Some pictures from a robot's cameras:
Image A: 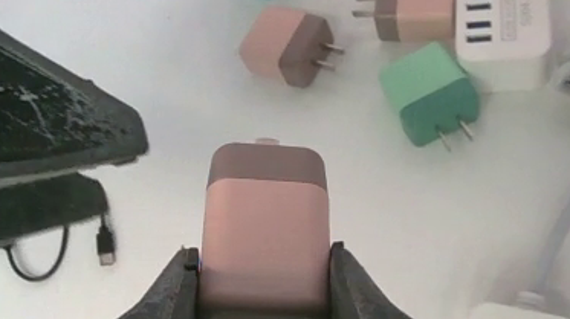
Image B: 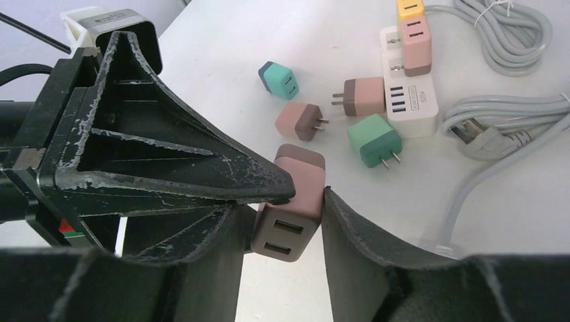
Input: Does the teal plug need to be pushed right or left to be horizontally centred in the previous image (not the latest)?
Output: left
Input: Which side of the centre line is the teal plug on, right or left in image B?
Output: right
